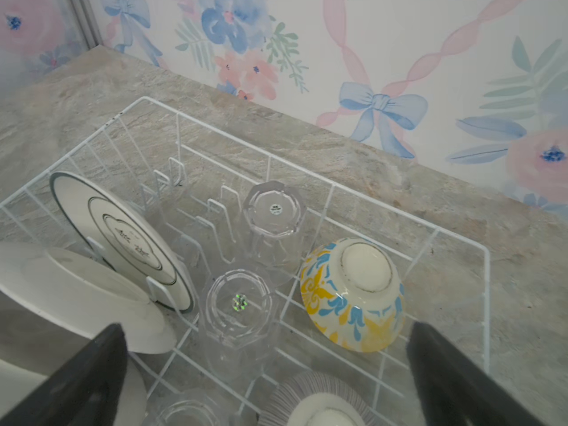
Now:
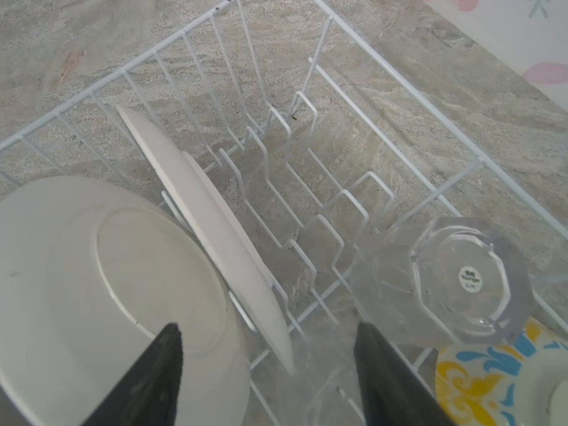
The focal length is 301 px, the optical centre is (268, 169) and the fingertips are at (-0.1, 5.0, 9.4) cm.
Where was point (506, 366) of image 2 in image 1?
[324, 259]
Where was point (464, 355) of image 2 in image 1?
[309, 271]
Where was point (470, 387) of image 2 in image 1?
[314, 283]
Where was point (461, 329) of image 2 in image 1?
[275, 232]
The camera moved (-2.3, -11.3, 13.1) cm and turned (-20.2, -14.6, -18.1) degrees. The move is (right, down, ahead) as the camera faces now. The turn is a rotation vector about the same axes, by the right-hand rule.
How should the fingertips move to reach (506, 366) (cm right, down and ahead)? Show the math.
Same point in image 1: (324, 259)
Lens distortion: small
With the camera's turn undone = (324, 259) rotated by (20.2, 14.6, 18.1) degrees = (388, 179)
Disparity in y = 179 - 366 = -187 px
Pixels from centre = 179 - 169 = 10 px
Depth = (focal length * move down - pixels from centre * move ahead) / disparity = (301 * (-11.3) - 10 * 13.1) / (-187) = (-3401.3 - 131) / (-187) = -3532.3 / (-187) = 18.9 cm
Right of the camera ≈ 15.1 cm
Down from the camera ≈ 11.6 cm
From the fingertips = (right, down, depth) - fingertips = (15.1, 11.6, 18.9) - (-0.1, 5.0, 9.4) = (15.2, 6.6, 9.5) cm
Would closing now pinch that exact spot? no
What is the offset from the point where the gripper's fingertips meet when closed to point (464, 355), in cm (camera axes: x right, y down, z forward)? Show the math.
Same point in image 1: (309, 271)
Lens distortion: small
With the camera's turn undone = (309, 271) rotated by (20.2, 14.6, 18.1) degrees = (368, 185)
Disparity in y = 185 - 355 = -170 px
Pixels from centre = 185 - 169 = 16 px
Depth = (focal length * move down - pixels from centre * move ahead) / disparity = (301 * (-11.3) - 16 * 13.1) / (-170) = (-3401.3 - 209.6) / (-170) = -3610.9 / (-170) = 21.2 cm
Right of the camera ≈ 14.0 cm
Down from the camera ≈ 12.4 cm
From the fingertips = (right, down, depth) - fingertips = (14.0, 12.4, 21.2) - (-0.1, 5.0, 9.4) = (14.1, 7.4, 11.8) cm
Would closing now pinch that exact spot? no
